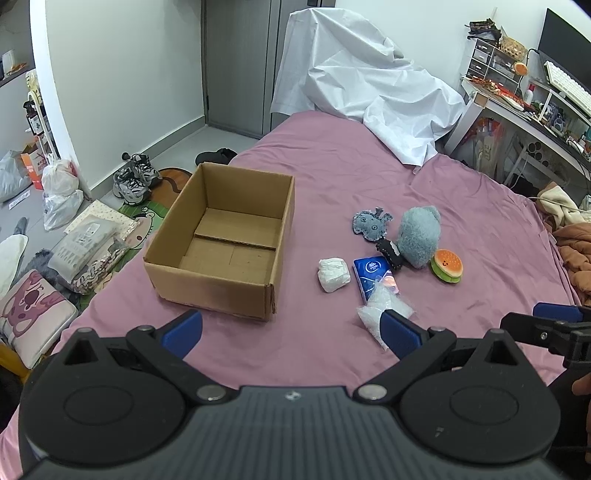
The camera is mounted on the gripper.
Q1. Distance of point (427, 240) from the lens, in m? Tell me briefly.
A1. 0.374 meters, roughly.

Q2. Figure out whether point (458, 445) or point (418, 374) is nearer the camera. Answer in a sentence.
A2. Point (458, 445) is closer to the camera.

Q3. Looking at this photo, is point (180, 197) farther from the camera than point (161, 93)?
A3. No

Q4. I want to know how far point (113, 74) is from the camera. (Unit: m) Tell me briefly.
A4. 0.877 meters from the camera.

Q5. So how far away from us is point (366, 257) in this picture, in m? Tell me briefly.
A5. 0.428 meters.

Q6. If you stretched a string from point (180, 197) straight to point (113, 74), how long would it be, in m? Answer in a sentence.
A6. My estimate is 1.117 meters.

